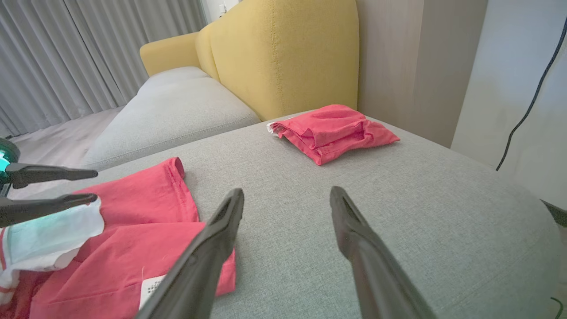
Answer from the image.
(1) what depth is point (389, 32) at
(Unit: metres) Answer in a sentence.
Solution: I'd say 0.570 m.
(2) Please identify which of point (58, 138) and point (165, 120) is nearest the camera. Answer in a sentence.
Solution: Point (165, 120) is in front.
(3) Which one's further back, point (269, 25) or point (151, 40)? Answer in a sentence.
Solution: The farther one is point (151, 40).
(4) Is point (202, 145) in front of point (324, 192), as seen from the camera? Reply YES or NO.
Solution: NO
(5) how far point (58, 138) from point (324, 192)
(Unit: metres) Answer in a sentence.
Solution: My estimate is 3.044 m.
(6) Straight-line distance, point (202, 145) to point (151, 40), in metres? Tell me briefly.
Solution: Around 3.427 m, point to point.
